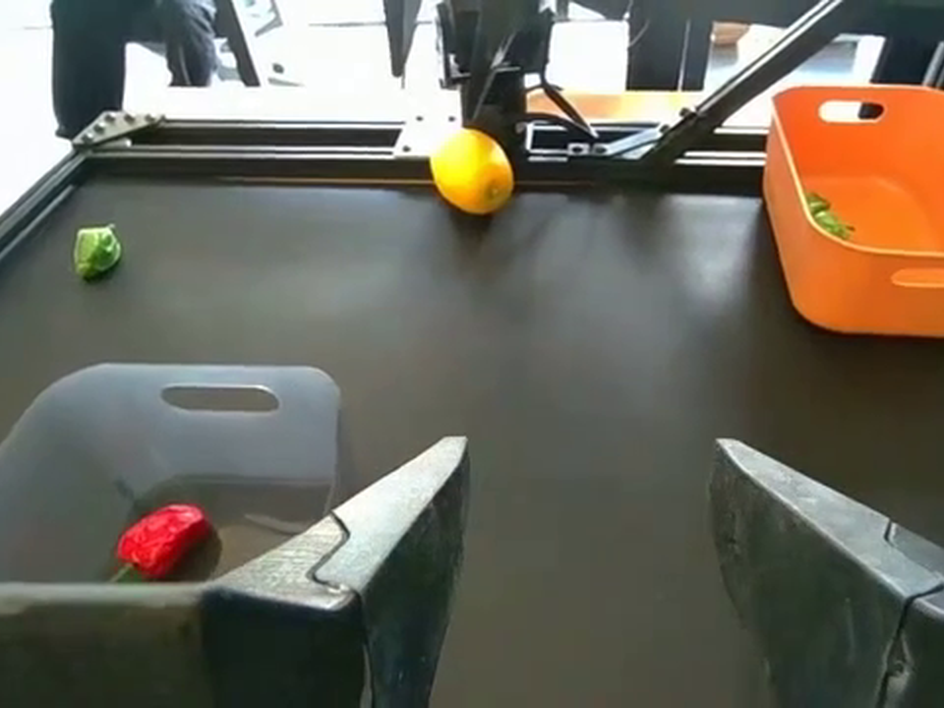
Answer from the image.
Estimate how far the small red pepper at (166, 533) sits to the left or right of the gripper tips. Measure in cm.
left 18.3
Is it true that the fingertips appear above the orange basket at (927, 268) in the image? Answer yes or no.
no
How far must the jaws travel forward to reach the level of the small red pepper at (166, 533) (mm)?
155
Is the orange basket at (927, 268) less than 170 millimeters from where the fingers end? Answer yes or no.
no
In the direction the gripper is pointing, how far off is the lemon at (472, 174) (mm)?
407
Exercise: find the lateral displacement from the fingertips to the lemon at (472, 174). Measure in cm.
left 5.7
